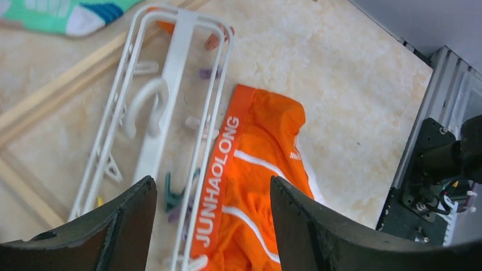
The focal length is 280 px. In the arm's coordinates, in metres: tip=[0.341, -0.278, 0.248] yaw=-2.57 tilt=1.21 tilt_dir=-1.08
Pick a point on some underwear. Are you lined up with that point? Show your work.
Underwear: at (255, 151)
Spot straight below the gripper: (174, 218)
Error right in the picture ≈ 0.113 m
Error up in the picture ≈ 0.098 m
Picture right, in the arm's axes = (cos(yaw), sin(yaw)) = (cos(-2.57), sin(-2.57)) = (-0.841, -0.541)
Picture up, in the arm's axes = (-sin(yaw), cos(yaw)) = (0.541, -0.841)
Move = error right × picture right + error up × picture up = 0.113 × (-0.841, -0.541) + 0.098 × (0.541, -0.841) = (-0.042, -0.144) m
New position = tip + move = (0.341, -0.278) + (-0.042, -0.144) = (0.299, -0.422) m
Length of the move = √((-0.042)² + (-0.144)²) = 0.150 m
Lined up (within 0.02 m)? 0.150 ≥ 0.02, so no
